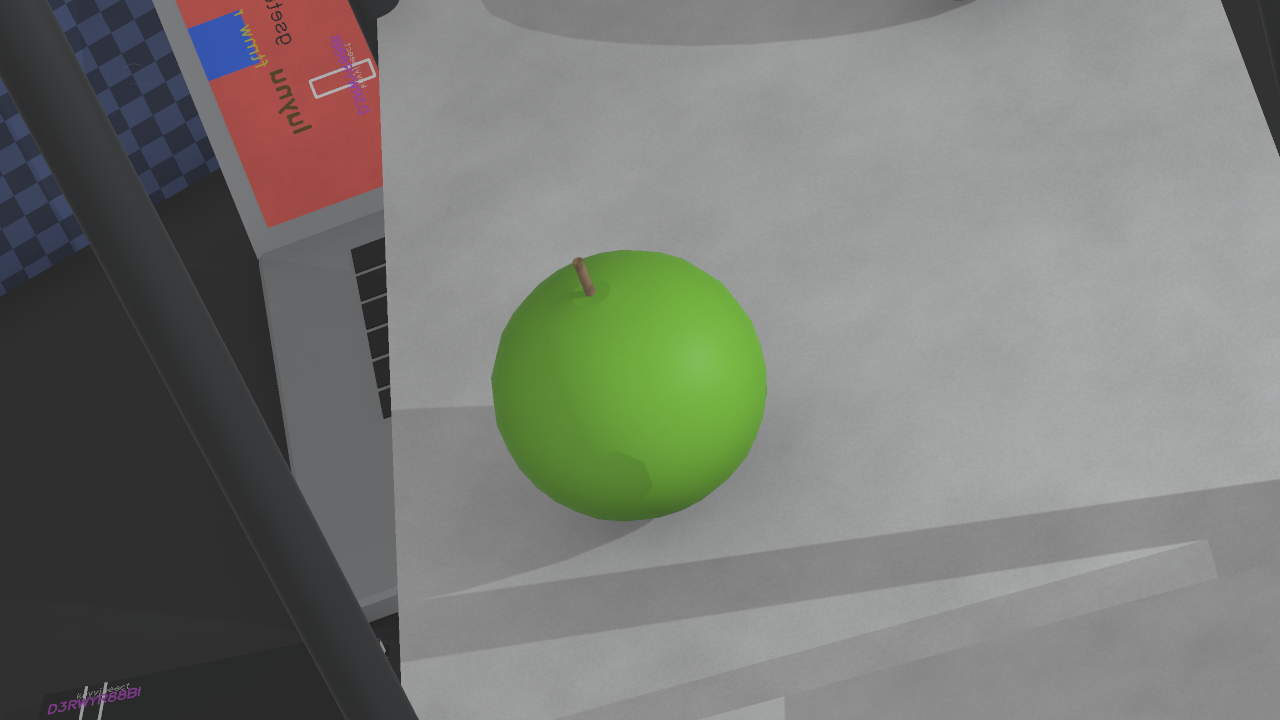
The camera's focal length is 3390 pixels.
Checking: how far is the surface at (369,151) from my camera right now?
Options: 2.13 metres | 0.61 metres | 1.40 metres | 0.92 metres
1.40 metres
Depth comparison between the surface at (268,226) and the surface at (73,73): which is farther?
Options: the surface at (268,226) | the surface at (73,73)
the surface at (268,226)
Who's farther from the camera here, the surface at (11,550) or the surface at (1236,118)?
Options: the surface at (1236,118) | the surface at (11,550)
the surface at (11,550)
Quick sanity check: the surface at (364,62) more than 1.9 metres out from the camera?
Options: Yes | No
No
So is the surface at (274,652) further from the camera than 0.6 metres, would you say?
Options: No | Yes
Yes
How long would a straight line from the surface at (268,226) to the surface at (274,652) be?
Options: 0.24 metres | 0.35 metres
0.24 metres
